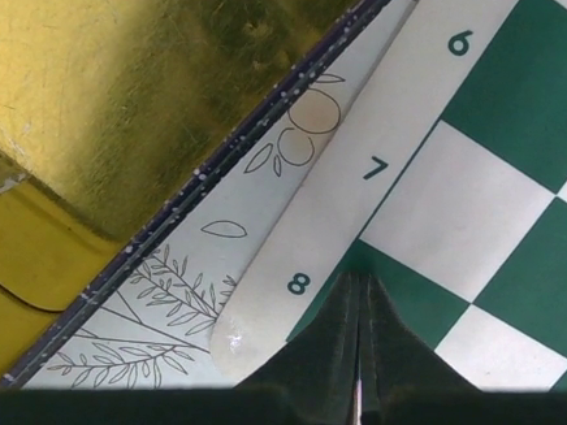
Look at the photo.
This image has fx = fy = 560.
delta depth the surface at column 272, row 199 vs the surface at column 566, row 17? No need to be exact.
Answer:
around 26 mm
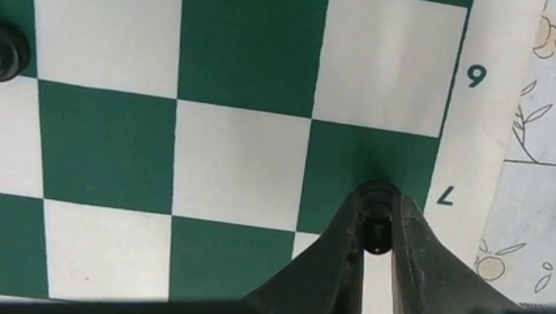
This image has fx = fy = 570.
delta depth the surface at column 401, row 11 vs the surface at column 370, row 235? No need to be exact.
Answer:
around 33 mm
